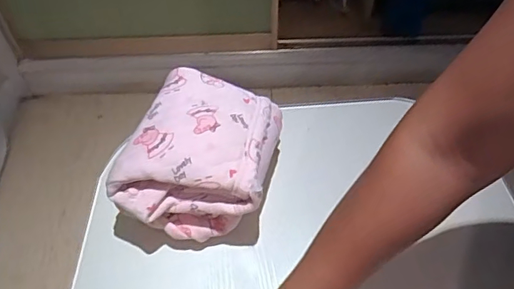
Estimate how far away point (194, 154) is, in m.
0.530
